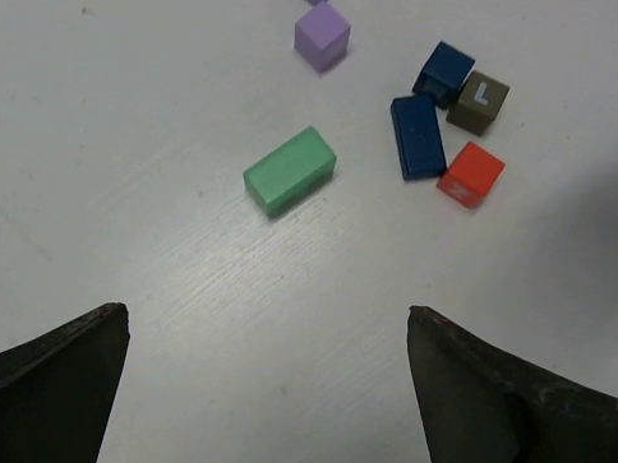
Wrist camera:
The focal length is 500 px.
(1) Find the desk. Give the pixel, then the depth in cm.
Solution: (x=77, y=139), 36.9 centimeters
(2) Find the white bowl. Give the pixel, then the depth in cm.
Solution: Not in the image
